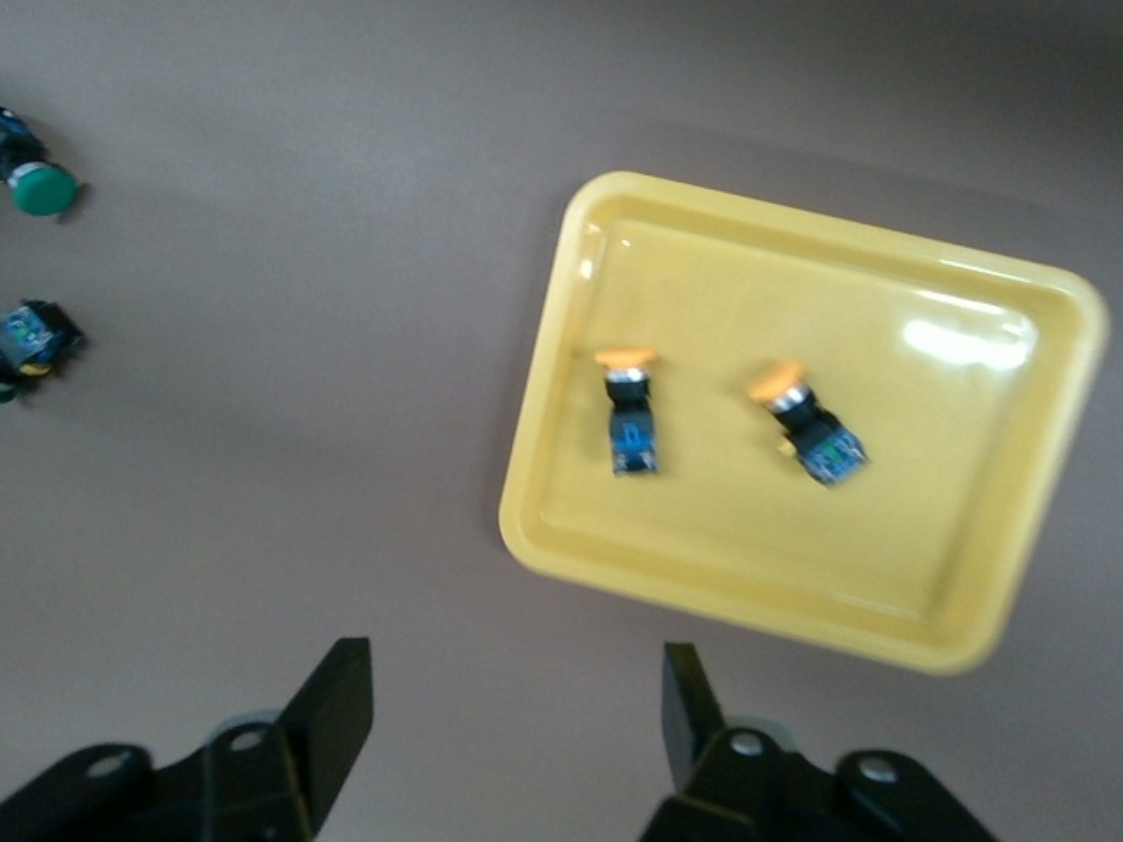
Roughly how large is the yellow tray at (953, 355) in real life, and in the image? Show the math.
True span: about 33.6 cm
Edges: (532, 360), (1052, 484)
Span in pixels = sqrt((1052 - 532)^2 + (484 - 360)^2) = 535 px
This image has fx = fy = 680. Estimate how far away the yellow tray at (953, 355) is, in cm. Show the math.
Depth = focal length * true span / span in pixels = 680 * 33.6 / 535 = 42.7 cm
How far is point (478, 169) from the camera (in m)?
0.453
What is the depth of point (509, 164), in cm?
45.0
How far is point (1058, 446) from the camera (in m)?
0.417
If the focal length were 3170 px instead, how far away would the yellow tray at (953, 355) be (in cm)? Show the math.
Depth = focal length * true span / span in pixels = 3170 * 33.6 / 535 = 199.1 cm
